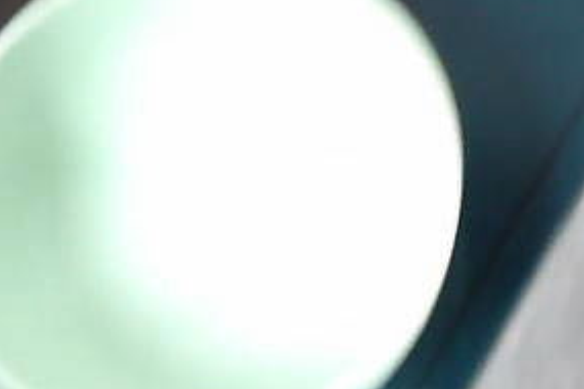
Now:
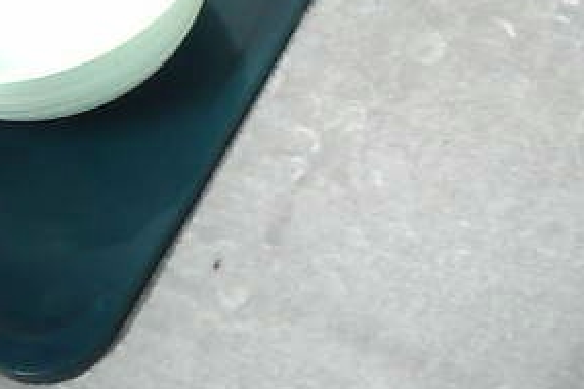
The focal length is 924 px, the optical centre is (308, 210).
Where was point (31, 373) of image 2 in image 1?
out of view
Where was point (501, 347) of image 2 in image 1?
out of view
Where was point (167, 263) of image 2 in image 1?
out of view
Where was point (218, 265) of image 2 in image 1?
out of view
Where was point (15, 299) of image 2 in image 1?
out of view
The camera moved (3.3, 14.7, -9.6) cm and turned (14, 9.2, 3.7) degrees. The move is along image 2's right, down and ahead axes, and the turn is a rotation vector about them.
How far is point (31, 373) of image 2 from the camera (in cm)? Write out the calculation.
In image 1: out of view, so can't triangulate
Depth by eye ≈ 29.0 cm
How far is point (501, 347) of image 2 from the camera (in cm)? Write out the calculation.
In image 1: out of view, so can't triangulate
Depth by eye ≈ 29.6 cm
